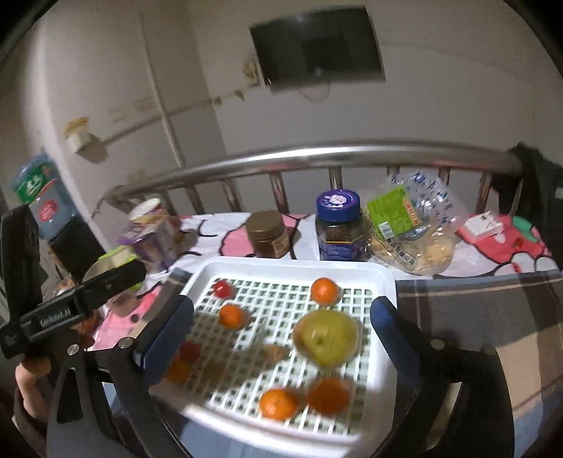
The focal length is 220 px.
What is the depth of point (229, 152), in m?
1.682
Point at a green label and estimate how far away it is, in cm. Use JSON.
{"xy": [391, 212], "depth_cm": 28.3}
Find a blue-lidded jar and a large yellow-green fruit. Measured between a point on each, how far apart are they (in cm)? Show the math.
Blue-lidded jar: at (339, 223), depth ≈ 28.4 cm
Large yellow-green fruit: at (329, 333), depth ≈ 18.2 cm
Offset across the image ≈ 11.1 cm
Depth offset = 28.4 − 18.2 = 10.2 cm
Total distance = √(offset across the image² + depth offset²) = √(11.1² + 10.2²) = 15.1 cm
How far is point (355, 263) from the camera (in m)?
0.300
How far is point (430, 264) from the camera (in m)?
0.276
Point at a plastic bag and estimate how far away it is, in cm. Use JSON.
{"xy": [413, 221], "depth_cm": 26.6}
